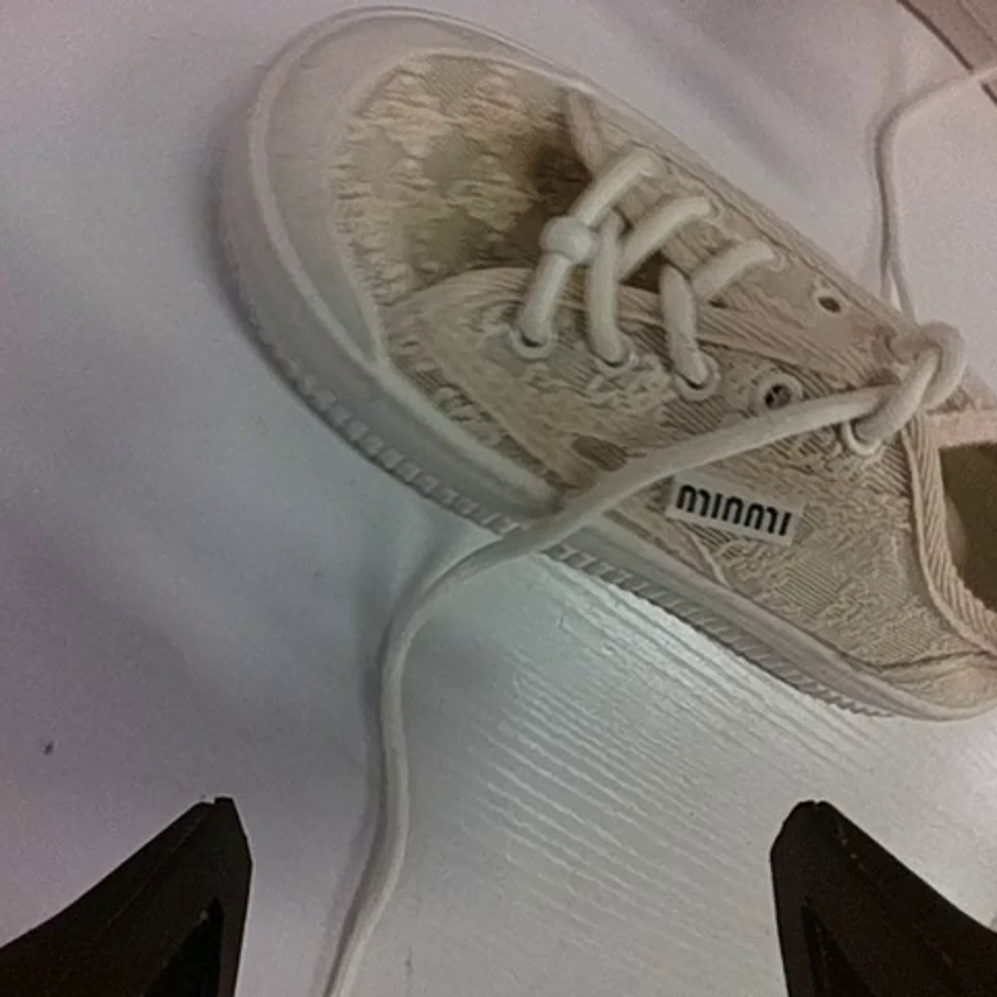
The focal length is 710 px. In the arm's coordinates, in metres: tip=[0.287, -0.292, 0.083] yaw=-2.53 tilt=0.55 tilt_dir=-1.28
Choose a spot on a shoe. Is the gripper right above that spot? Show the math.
Shoe: pixel (559, 327)
Spot straight below the gripper: (462, 711)
Error right in the image ≈ 0.013 m
Error up in the image ≈ 0.084 m
Image right, in the arm's axes = (cos(yaw), sin(yaw)) = (cos(-2.53), sin(-2.53)) = (-0.819, -0.574)
Image up, in the arm's axes = (-sin(yaw), cos(yaw)) = (0.574, -0.819)
Move = error right * image right + error up * image up = 0.013 * (-0.819, -0.574) + 0.084 * (0.574, -0.819) = (0.038, -0.076) m
Target = tip + move = (0.287, -0.292) + (0.038, -0.076) = (0.325, -0.368) m
Distance to move = sqrt(0.038^2 + (-0.076)^2) = 0.085 m
Lined up (within 0.02 m)? 0.085 >= 0.02, so no
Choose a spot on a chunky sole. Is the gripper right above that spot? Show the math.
Chunky sole: pixel (341, 385)
Spot straight below the gripper: (462, 711)
Error right in the image ≈ -0.028 m
Error up in the image ≈ 0.076 m
Image right, in the arm's axes = (cos(yaw), sin(yaw)) = (cos(-2.53), sin(-2.53)) = (-0.819, -0.574)
Image up, in the arm's axes = (-sin(yaw), cos(yaw)) = (0.574, -0.819)
Move = error right * image right + error up * image up = -0.028 * (-0.819, -0.574) + 0.076 * (0.574, -0.819) = (0.067, -0.046) m
Target = tip + move = (0.287, -0.292) + (0.067, -0.046) = (0.354, -0.338) m
Distance to move = sqrt(0.067^2 + (-0.046)^2) = 0.081 m
Lined up (within 0.02 m)? 0.081 >= 0.02, so no
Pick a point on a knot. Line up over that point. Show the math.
Knot: pixel (568, 237)
Spot straight below the gripper: (462, 711)
Error right in the image ≈ 0.012 m
Error up in the image ≈ 0.099 m
Image right, in the arm's axes = (cos(yaw), sin(yaw)) = (cos(-2.53), sin(-2.53)) = (-0.819, -0.574)
Image up, in the arm's axes = (-sin(yaw), cos(yaw)) = (0.574, -0.819)
Move = error right * image right + error up * image up = 0.012 * (-0.819, -0.574) + 0.099 * (0.574, -0.819) = (0.047, -0.088) m
Target = tip + move = (0.287, -0.292) + (0.047, -0.088) = (0.334, -0.380) m
Distance to move = sqrt(0.047^2 + (-0.088)^2) = 0.100 m
Lined up before the move (within 0.02 m)? 0.100 >= 0.02, so no
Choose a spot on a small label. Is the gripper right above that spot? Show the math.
Small label: pixel (701, 499)
Spot straight below the gripper: (462, 711)
Error right in the image ≈ 0.038 m
Error up in the image ≈ 0.052 m
Image right, in the arm's axes = (cos(yaw), sin(yaw)) = (cos(-2.53), sin(-2.53)) = (-0.819, -0.574)
Image up, in the arm's axes = (-sin(yaw), cos(yaw)) = (0.574, -0.819)
Move = error right * image right + error up * image up = 0.038 * (-0.819, -0.574) + 0.052 * (0.574, -0.819) = (-0.001, -0.064) m
Target = tip + move = (0.287, -0.292) + (-0.001, -0.064) = (0.286, -0.356) m
Distance to move = sqrt((-0.001)^2 + (-0.064)^2) = 0.064 m
Lined up (within 0.02 m)? 0.064 >= 0.02, so no
